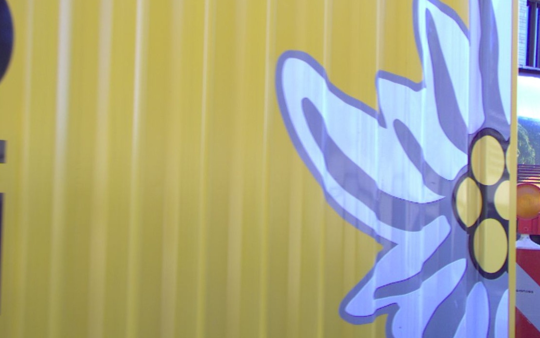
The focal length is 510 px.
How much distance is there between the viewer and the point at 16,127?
1524 millimetres

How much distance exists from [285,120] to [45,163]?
2.48 ft

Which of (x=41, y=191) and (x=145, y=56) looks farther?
(x=145, y=56)

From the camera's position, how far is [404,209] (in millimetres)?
1996

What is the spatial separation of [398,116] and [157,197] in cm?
102

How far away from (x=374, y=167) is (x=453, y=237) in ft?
1.44

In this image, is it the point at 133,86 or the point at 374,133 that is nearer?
the point at 133,86

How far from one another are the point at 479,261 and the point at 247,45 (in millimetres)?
6136

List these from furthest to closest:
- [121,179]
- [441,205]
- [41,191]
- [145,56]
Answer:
[441,205] > [145,56] > [121,179] > [41,191]

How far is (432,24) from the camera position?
210cm

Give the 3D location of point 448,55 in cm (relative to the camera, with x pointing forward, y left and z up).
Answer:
(211, -72, 44)

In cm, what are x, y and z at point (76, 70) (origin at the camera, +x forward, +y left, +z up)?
(159, 60, 29)

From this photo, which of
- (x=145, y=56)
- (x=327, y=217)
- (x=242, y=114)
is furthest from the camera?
(x=327, y=217)

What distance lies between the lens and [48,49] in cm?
134

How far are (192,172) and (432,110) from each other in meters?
1.03

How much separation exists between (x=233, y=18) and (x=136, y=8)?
1.46 feet

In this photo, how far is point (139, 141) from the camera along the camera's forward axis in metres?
1.66

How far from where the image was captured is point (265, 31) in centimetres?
168

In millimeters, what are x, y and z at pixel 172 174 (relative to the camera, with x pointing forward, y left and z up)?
(1476, 283, -15)

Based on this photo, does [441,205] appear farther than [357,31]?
Yes

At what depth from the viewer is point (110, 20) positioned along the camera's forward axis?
4.60ft

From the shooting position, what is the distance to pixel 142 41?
166 centimetres

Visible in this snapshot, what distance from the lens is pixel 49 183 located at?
1324 mm
